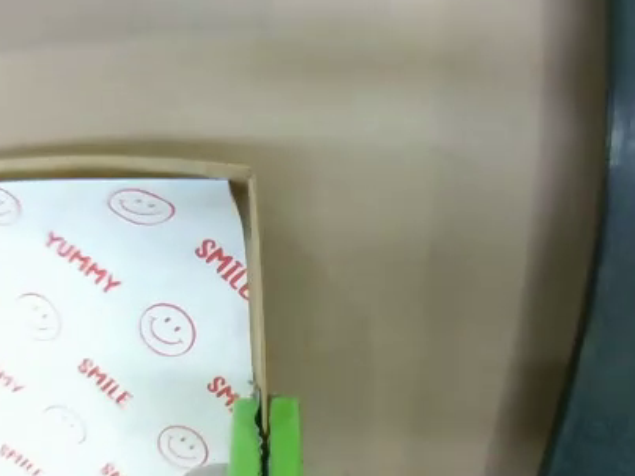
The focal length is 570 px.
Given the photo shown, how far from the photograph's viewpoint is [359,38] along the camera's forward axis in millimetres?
151

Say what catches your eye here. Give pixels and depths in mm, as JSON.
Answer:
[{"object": "box", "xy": [65, 327], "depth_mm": 148}]

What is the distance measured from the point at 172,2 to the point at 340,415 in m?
0.137

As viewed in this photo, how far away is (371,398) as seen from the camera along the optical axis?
17.8 centimetres

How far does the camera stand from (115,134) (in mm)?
157

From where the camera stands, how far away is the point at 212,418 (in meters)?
0.159

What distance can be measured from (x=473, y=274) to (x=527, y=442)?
68mm

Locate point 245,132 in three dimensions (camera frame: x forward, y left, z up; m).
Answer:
(0.157, 0.020, 0.030)

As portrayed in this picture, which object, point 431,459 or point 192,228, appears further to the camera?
point 431,459

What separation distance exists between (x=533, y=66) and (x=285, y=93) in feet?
0.235

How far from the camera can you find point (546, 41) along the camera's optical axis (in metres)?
0.150

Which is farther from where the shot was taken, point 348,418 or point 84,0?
point 348,418

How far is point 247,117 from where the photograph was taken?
15.6 centimetres

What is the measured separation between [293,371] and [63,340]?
2.80 inches

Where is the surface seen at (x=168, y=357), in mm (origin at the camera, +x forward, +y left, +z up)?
(152, 41, -33)

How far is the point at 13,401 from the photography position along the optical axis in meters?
0.155

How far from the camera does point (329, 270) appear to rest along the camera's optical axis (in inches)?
6.59
